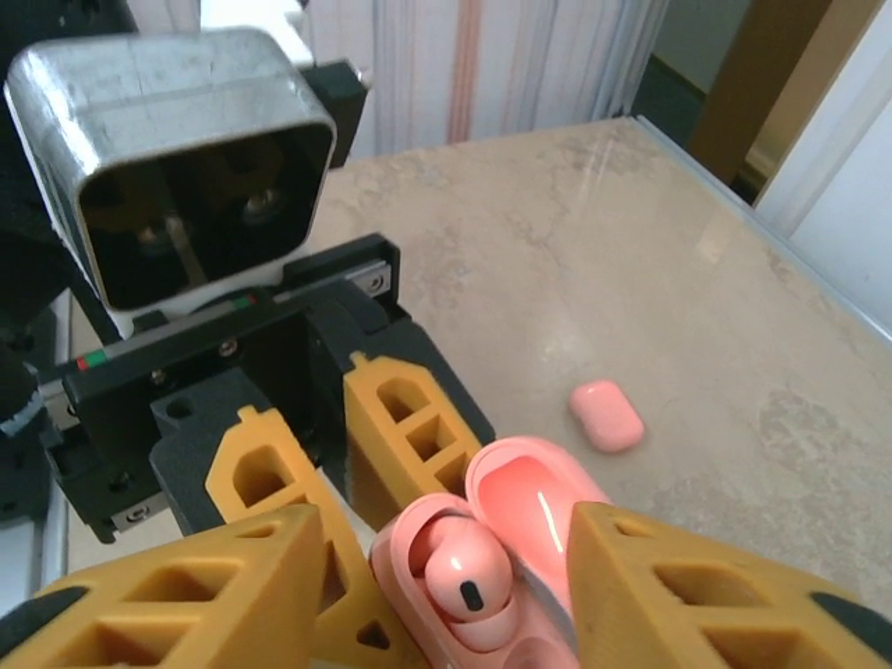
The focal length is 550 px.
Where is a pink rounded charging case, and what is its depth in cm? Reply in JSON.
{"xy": [524, 484], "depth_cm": 10.4}
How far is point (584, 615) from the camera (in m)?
0.09
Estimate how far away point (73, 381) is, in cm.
11.6
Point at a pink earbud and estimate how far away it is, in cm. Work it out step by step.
Position in the image: (468, 577)
Endpoints: (432, 521), (509, 637)
Apparent size = √((509 - 432)² + (637 - 521)²) = 139 px
Real size ≈ 2.4 cm
Depth = focal length · real size / apparent size = 550 · 2.4 / 139 = 9.5 cm
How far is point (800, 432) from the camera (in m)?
0.46
